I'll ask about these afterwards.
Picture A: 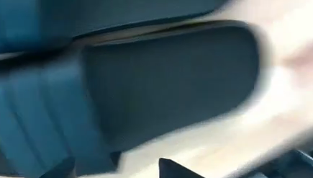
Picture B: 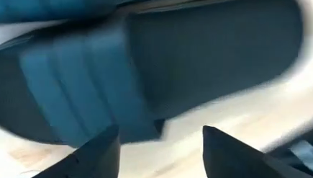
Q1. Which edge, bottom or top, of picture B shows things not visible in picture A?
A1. bottom

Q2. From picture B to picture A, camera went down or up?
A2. up

